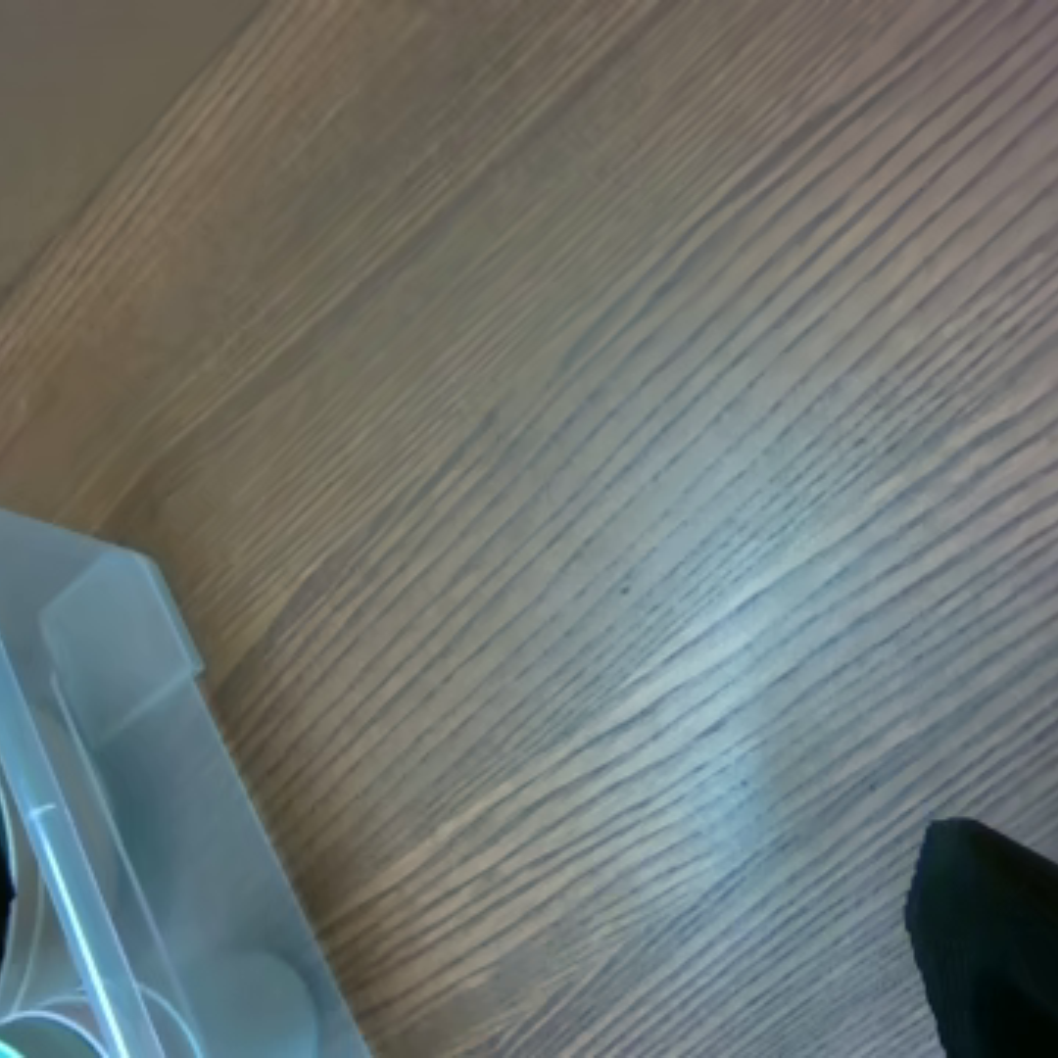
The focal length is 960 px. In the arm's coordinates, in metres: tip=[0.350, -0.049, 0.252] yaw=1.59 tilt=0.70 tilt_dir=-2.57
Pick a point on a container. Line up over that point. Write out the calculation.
Container: at (168, 950)
Where the gripper would land: (747, 731)
Offset right in the picture ~ -0.175 m
Offset up in the picture ~ -0.072 m
Picture right, in the arm's axes = (cos(yaw), sin(yaw)) = (cos(1.59), sin(1.59)) = (-0.019, 1.000)
Picture up, in the arm's axes = (-sin(yaw), cos(yaw)) = (-1.000, -0.019)
Move = offset right * picture right + offset up * picture up = -0.175 * (-0.019, 1.000) + (-0.072) * (-1.000, -0.019) = (0.075, -0.174) m
Goal = tip + move = (0.350, -0.049) + (0.075, -0.174) = (0.425, -0.223) m
Distance to move = sqrt(0.075**2 + (-0.174)**2) = 0.189 m
Lined up before moving (within 0.02 m)? 0.189 >= 0.02, so no
